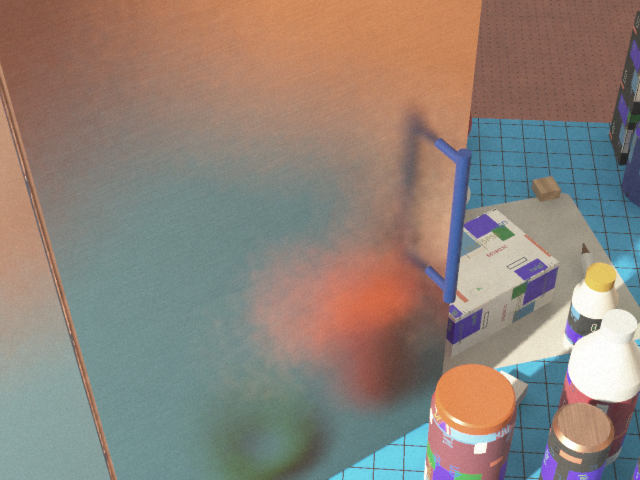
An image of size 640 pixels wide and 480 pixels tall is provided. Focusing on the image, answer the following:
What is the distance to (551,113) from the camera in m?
2.496

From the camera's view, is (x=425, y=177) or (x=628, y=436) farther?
(x=628, y=436)

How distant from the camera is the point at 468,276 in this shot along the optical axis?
1.119 meters

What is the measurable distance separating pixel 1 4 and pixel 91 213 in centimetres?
15.6

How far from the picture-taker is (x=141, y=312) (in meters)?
0.716

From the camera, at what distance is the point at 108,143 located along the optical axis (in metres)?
0.611

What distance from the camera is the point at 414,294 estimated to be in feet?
2.952

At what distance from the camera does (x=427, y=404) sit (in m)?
1.036

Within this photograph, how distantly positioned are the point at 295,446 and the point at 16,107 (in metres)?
0.481

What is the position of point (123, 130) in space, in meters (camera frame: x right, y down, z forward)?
(-0.117, -0.065, 0.612)

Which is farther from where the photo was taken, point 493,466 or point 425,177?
point 493,466

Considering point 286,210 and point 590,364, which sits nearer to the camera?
point 286,210

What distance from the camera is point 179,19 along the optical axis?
1.926ft

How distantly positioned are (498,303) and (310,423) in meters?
0.285

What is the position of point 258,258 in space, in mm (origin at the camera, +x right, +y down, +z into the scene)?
(-45, 14, 752)

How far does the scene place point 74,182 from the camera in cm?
61.5

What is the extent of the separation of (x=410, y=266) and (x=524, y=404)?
0.945ft
